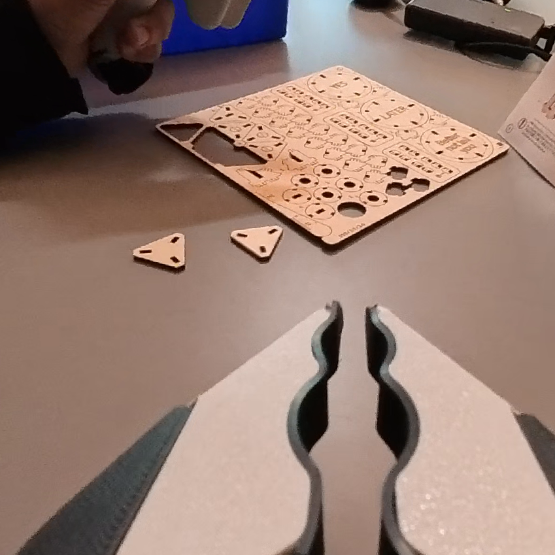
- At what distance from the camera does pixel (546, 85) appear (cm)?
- 37.8 cm
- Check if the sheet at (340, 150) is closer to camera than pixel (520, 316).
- no
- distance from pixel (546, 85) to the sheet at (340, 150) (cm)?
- 15.6 cm
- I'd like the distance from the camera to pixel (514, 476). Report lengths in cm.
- 7.3 cm
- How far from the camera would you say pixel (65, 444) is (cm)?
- 21.5 cm
